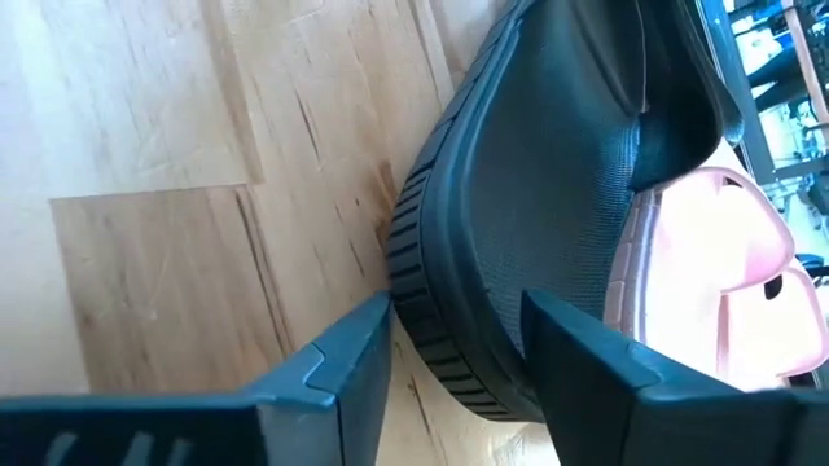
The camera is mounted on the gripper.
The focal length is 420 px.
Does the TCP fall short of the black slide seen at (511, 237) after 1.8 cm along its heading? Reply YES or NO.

YES

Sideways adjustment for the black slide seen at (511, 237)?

0.022 m to the right

